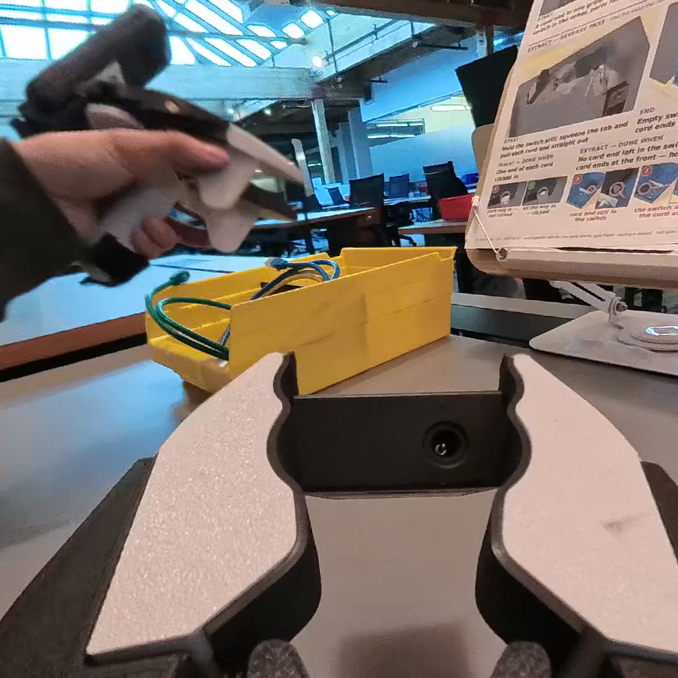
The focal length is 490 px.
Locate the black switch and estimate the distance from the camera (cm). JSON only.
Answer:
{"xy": [384, 443], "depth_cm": 11.7}

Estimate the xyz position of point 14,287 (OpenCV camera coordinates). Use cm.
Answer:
(-19.7, -2.8, 33.5)

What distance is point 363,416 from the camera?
11.7cm

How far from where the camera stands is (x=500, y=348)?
505mm

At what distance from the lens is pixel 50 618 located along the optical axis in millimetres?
65

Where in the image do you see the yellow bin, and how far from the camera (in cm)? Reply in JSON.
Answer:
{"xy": [321, 312], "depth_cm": 45.4}

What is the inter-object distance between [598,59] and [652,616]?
484 millimetres

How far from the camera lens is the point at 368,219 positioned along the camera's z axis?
400.3cm

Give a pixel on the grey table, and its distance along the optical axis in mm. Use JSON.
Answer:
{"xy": [8, 469], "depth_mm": 426}

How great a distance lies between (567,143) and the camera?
1.378 ft

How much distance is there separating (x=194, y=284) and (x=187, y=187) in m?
0.23

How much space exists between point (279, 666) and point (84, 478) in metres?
0.38

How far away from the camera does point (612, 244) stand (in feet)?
1.18

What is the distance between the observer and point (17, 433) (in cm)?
50.2

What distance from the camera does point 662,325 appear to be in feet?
1.54

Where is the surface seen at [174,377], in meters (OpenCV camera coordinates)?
(-0.187, 0.051, 0.596)
